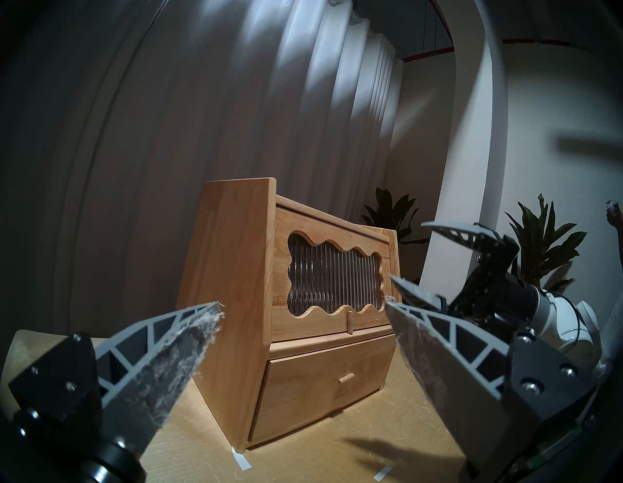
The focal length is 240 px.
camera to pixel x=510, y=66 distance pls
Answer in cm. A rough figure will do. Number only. 139
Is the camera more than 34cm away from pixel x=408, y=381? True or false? True.
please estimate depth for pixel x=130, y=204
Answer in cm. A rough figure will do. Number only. 84
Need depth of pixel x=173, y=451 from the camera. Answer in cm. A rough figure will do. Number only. 25
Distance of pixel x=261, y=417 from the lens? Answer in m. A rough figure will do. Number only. 0.30
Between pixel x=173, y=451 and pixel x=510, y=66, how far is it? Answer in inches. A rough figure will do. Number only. 105
